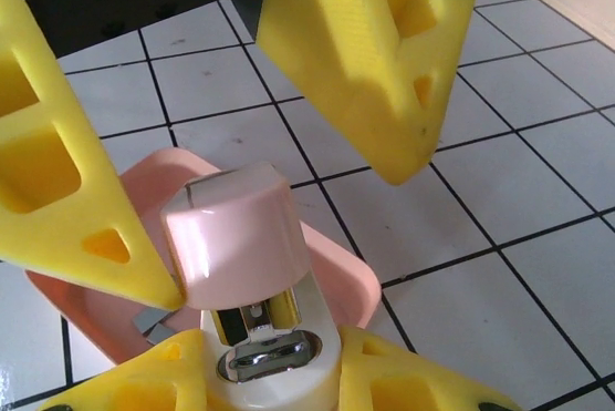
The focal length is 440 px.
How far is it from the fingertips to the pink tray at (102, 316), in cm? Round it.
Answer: 21
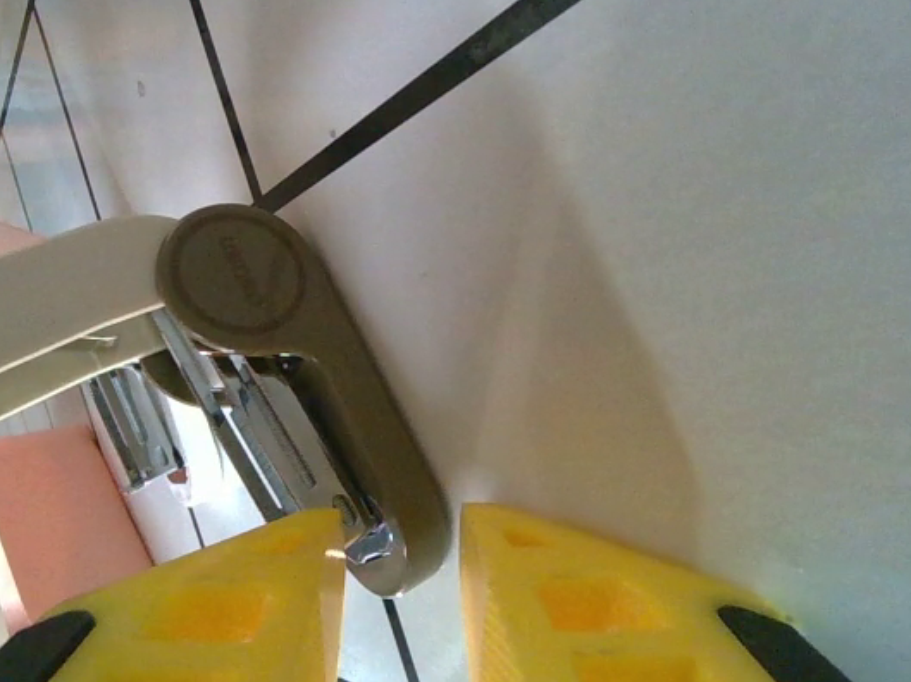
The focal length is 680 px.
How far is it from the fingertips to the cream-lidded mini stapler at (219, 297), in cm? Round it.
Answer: 4
